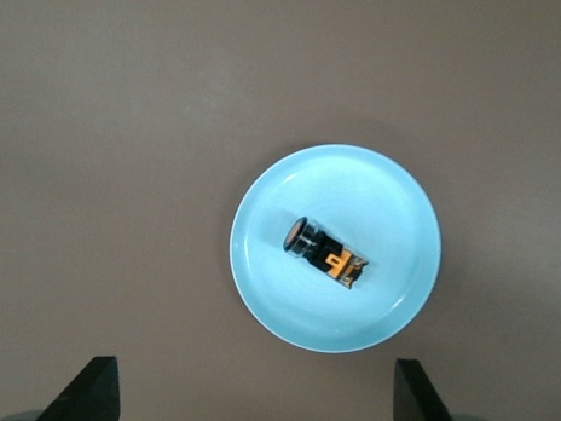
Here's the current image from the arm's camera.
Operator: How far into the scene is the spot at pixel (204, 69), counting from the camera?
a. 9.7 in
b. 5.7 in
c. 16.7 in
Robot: c.
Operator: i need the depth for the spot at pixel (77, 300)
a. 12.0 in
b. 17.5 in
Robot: b.
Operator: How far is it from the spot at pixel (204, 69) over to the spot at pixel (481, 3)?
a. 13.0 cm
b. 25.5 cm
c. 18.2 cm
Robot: b.
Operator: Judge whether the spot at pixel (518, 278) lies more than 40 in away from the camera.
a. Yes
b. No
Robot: b.
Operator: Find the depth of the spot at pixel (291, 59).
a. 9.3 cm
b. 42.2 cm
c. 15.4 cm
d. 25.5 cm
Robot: b.
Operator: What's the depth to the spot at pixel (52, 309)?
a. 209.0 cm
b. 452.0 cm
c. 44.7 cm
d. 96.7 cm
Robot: c.
